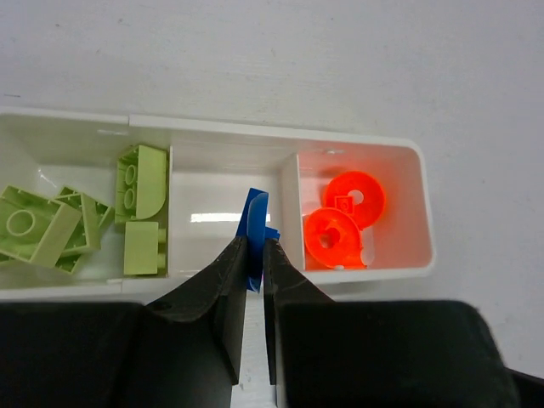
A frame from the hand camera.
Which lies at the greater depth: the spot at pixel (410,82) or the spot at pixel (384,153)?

spot at pixel (410,82)

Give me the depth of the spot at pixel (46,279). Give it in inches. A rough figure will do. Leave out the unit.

8

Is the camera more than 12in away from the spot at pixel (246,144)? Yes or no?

no

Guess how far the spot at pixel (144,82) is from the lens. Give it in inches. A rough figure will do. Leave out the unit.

10

